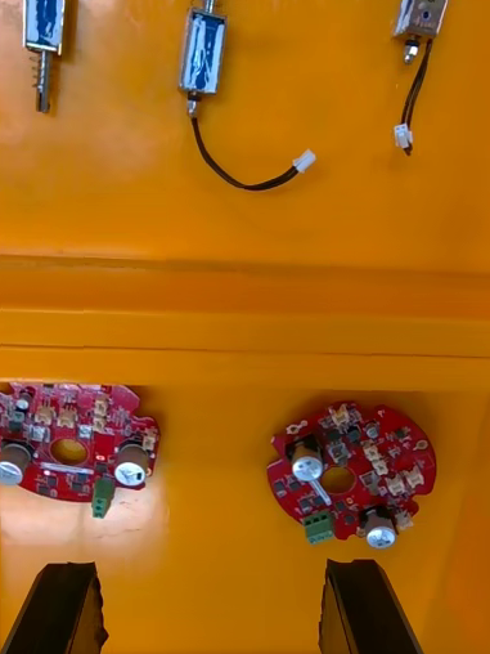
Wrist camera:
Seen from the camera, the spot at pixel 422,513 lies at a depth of 31 cm.
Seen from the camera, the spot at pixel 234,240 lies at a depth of 24 cm.
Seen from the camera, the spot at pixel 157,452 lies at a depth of 28 cm.
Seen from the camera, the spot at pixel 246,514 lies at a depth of 30 cm.
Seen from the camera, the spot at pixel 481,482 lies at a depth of 29 cm.
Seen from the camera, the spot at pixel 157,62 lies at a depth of 22 cm.
